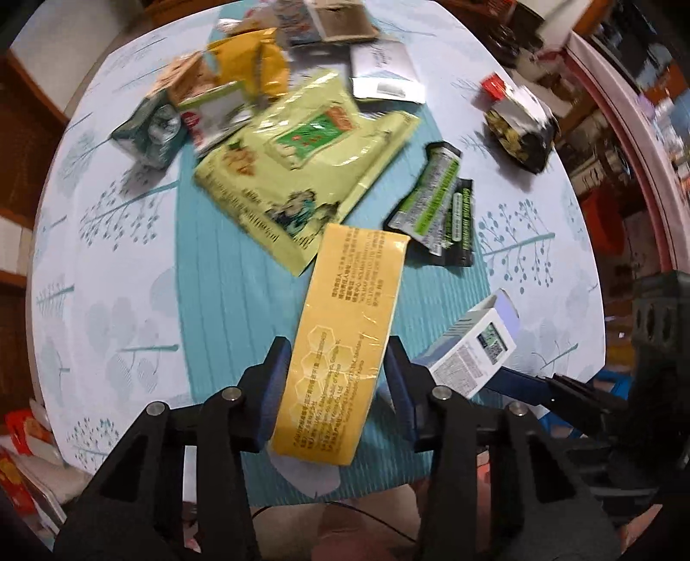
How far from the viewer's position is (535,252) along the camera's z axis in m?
0.191

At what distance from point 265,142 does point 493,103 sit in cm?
25.8

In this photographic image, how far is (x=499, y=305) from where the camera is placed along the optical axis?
15.0 centimetres

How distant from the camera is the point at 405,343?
169mm

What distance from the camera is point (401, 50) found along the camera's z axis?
0.643 ft

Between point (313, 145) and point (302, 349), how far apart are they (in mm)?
129

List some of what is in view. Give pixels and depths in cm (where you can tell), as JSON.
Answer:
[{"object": "worktop", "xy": [108, 311]}, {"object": "long yellow carton", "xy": [345, 335], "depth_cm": 11.5}, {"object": "teal striped runner", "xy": [233, 302], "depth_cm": 16.5}, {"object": "low wooden cabinet", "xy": [25, 128]}]

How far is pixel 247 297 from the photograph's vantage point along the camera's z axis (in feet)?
0.546

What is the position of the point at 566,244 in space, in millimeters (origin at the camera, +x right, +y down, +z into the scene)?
(232, -27, 196)

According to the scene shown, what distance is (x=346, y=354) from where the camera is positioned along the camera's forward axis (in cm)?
11.3

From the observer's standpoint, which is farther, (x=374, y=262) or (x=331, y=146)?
(x=331, y=146)

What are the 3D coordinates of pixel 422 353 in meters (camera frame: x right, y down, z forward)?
(0.055, 0.054, 0.165)

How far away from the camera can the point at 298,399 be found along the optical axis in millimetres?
109

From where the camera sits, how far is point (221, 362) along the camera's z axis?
157 millimetres

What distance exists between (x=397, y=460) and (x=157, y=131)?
12.09 inches

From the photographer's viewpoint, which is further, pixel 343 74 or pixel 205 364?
pixel 343 74

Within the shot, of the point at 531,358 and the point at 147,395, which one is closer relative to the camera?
the point at 147,395

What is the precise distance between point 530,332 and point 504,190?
127 mm
